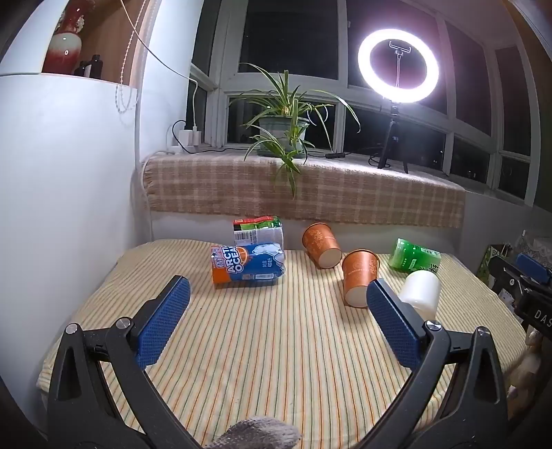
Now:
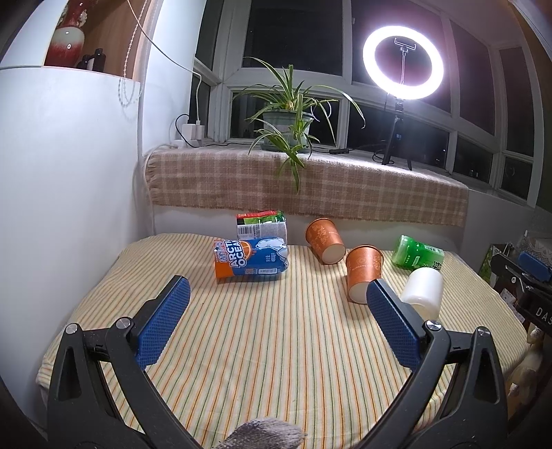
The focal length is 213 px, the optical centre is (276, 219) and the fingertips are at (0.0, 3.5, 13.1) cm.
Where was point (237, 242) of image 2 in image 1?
[234, 248]
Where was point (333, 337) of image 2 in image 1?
[330, 341]
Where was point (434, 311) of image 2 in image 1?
[430, 313]
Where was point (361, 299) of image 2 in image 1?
[357, 302]
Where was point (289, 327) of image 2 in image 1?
[286, 331]
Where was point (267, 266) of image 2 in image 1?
[263, 272]
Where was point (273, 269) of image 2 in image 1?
[270, 274]
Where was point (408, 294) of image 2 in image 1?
[405, 296]
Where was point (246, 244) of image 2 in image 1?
[242, 250]
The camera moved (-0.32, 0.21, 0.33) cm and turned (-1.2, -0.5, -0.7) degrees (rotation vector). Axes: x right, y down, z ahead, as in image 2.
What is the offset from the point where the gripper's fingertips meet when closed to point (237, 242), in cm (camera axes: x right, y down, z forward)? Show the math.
In image 1: (234, 248)
Lens distortion: small
With the camera's turn undone = (234, 248) rotated by (1.2, 0.5, 0.7) degrees = (236, 243)
Parallax in x = 236 - 237 = -1 px, too small to triangulate
Depth by eye ≈ 34.6 cm
Right of the camera ≈ -6.4 cm
Down from the camera ≈ 3.9 cm
From the fingertips = (right, down, depth) - fingertips = (-6.4, 3.9, 34.6) - (0.0, 3.5, 13.1) = (-6.4, 0.4, 21.5) cm
Between the fingers? no
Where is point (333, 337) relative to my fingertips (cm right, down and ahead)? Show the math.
In image 1: (330, 341)
Lens distortion: too large to triangulate
Depth by eye ≈ 24.6 cm
Right of the camera ≈ 7.7 cm
Down from the camera ≈ 15.9 cm
From the fingertips = (right, down, depth) - fingertips = (7.7, 15.9, 24.6) - (0.0, 3.5, 13.1) = (7.7, 12.4, 11.5) cm
Between the fingers? no
